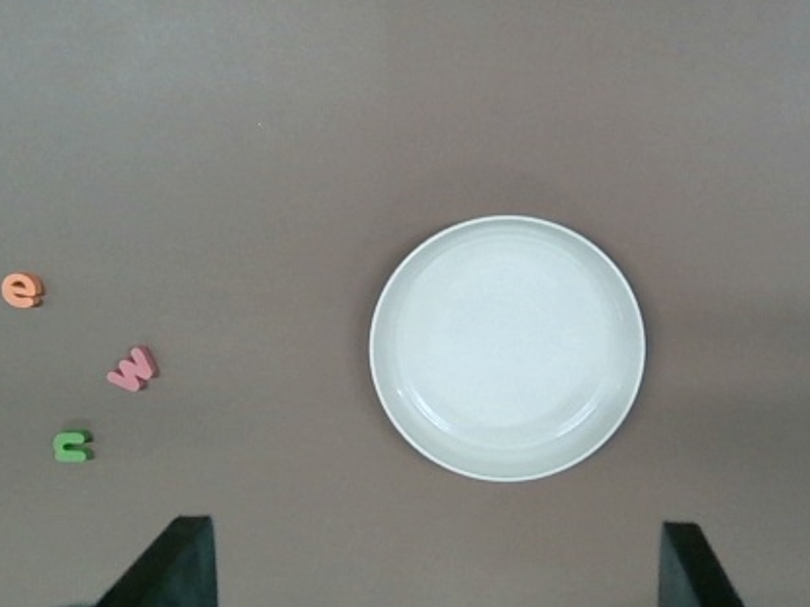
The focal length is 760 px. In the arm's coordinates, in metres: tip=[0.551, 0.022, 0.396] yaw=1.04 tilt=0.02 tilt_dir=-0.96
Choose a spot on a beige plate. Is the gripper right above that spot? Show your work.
Beige plate: at (505, 347)
Where the gripper would land: (479, 270)
Error right in the picture ≈ 0.019 m
Error up in the picture ≈ -0.058 m
Picture right, in the arm's axes = (cos(yaw), sin(yaw)) = (cos(1.04), sin(1.04)) = (0.506, 0.862)
Picture up, in the arm's axes = (-sin(yaw), cos(yaw)) = (-0.862, 0.506)
Move = error right × picture right + error up × picture up = 0.019 × (0.506, 0.862) + (-0.058) × (-0.862, 0.506) = (0.060, -0.013) m
Target = tip + move = (0.551, 0.022) + (0.060, -0.013) = (0.611, 0.009) m
Length of the move = √(0.060² + (-0.013)²) = 0.061 m
Lined up (within 0.02 m)? 0.061 ≥ 0.02, so no
